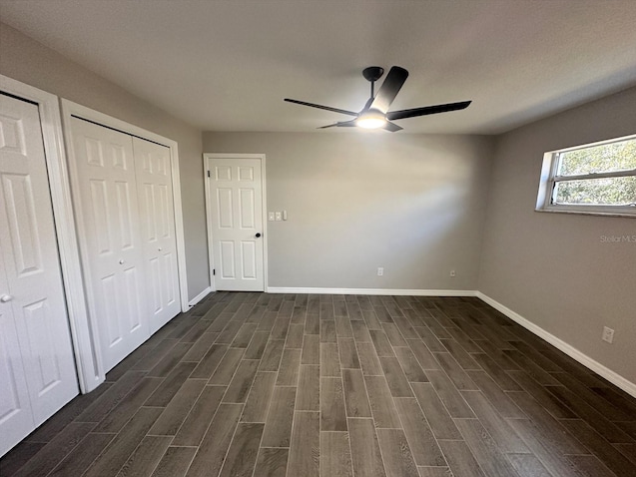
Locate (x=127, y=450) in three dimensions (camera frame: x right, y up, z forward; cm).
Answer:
(-112, -125, 147)

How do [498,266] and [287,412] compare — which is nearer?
[287,412]

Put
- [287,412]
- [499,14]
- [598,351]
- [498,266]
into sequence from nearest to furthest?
1. [499,14]
2. [287,412]
3. [598,351]
4. [498,266]

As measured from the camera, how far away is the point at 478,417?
68.1 inches

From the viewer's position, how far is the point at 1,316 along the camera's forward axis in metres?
1.39

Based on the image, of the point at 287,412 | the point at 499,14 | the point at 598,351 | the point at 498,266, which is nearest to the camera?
the point at 499,14

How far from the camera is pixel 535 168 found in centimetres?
288

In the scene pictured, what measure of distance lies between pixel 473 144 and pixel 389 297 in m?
2.52

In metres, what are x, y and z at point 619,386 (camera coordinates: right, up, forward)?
(2.44, -1.20, 2.01)

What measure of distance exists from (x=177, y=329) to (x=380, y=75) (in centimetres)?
319

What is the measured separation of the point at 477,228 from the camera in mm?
3727

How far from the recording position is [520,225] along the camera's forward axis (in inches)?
122

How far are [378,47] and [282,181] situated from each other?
232cm

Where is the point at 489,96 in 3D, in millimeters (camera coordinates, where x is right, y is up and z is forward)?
(1532, 1268, 2220)

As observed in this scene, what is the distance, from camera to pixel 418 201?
3666mm

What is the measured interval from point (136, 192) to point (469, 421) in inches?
130

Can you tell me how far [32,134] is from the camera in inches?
59.6

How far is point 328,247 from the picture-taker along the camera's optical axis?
3814 millimetres

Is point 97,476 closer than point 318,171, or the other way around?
point 97,476

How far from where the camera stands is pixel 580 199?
99.4 inches

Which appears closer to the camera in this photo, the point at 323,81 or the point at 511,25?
the point at 511,25

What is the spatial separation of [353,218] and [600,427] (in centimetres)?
292

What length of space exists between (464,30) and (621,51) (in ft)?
3.49
